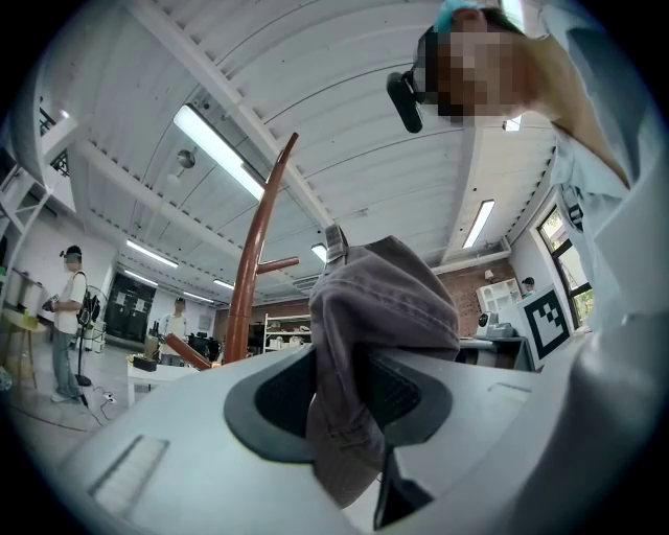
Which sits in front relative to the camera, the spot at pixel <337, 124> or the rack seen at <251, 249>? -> That's the rack seen at <251, 249>.
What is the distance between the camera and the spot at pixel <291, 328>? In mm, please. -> It's 4420 mm away.
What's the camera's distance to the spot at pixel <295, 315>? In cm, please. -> Looks like 469.1 cm.
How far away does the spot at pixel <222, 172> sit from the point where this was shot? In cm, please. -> Maybe 151.6 cm.
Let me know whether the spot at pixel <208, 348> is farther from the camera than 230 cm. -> yes
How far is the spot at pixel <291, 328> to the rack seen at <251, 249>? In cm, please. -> Around 471.9 cm.
